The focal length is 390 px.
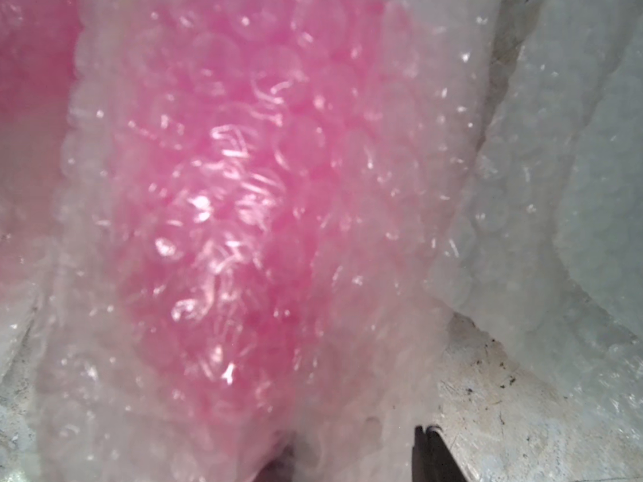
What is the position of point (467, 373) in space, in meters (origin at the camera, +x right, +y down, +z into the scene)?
(0.055, 0.046, 0.140)

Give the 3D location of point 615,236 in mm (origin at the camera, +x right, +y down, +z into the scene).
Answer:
(100, -2, 124)

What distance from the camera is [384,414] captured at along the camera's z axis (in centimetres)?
14.4

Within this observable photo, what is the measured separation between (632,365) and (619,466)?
0.111 ft

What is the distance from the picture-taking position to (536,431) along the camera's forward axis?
135 mm

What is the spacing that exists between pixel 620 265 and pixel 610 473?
6.8cm

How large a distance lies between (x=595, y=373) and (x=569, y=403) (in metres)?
0.013

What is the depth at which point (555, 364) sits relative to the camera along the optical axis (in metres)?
0.132

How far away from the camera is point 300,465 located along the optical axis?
142mm

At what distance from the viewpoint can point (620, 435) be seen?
12.8cm

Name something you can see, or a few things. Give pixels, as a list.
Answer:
- pink wine glass (244, 179)

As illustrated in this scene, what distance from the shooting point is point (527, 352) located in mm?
135

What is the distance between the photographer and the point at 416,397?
5.68 inches

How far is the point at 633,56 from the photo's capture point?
0.120 meters
